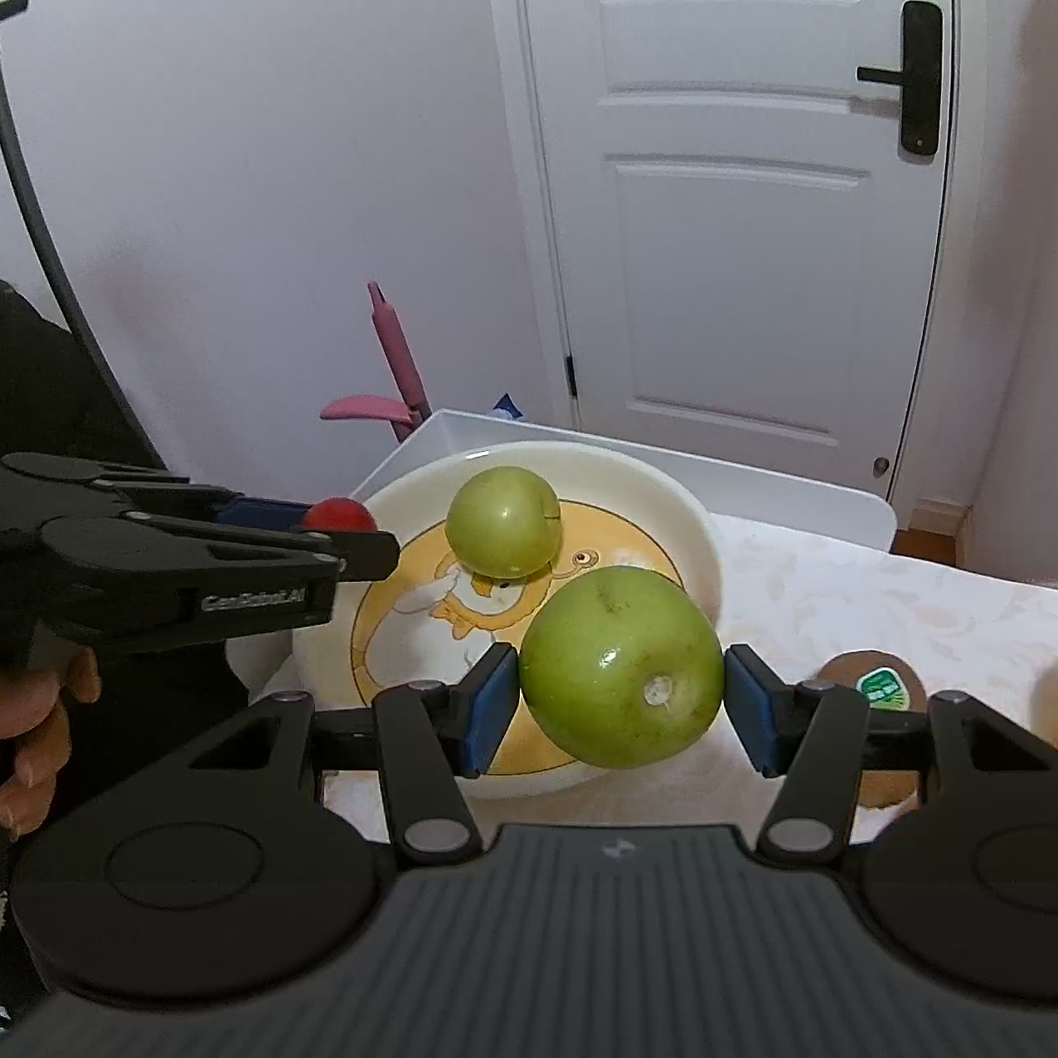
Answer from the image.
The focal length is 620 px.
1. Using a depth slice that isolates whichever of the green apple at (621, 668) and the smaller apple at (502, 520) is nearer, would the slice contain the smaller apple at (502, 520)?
no
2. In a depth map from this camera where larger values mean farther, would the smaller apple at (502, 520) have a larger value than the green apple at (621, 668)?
yes
